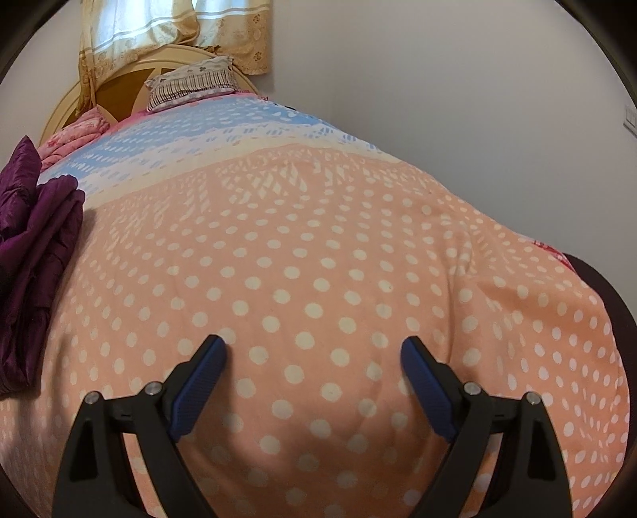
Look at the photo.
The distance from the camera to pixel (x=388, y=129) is 47.8 inches.
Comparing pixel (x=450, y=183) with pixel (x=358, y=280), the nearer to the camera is pixel (x=358, y=280).
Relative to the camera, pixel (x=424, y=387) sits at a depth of 3.5 inches.
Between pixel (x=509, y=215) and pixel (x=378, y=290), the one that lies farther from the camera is pixel (x=509, y=215).
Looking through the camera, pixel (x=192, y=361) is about 3.7 inches away.
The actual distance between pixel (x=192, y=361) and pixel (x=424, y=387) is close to 4.0 inches.
